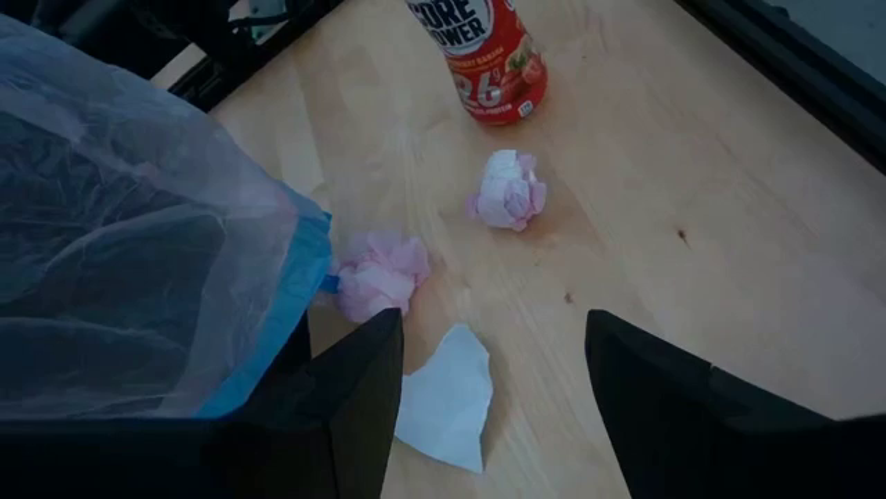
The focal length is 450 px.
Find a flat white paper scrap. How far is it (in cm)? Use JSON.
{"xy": [446, 399], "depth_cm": 27.7}
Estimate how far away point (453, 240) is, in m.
0.35
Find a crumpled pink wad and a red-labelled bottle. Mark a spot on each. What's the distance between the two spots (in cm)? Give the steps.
Crumpled pink wad: pixel (380, 272), depth ≈ 30.7 cm
Red-labelled bottle: pixel (482, 56), depth ≈ 30.0 cm
Offset in the image plane ≈ 16.2 cm
Depth offset = 30.7 - 30.0 = 0.7 cm
Straight-line distance = √(offset in the image plane² + depth offset²) = √(16.2² + 0.7²) = 16.2 cm
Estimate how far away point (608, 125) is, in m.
0.33
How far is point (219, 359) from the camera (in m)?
0.22
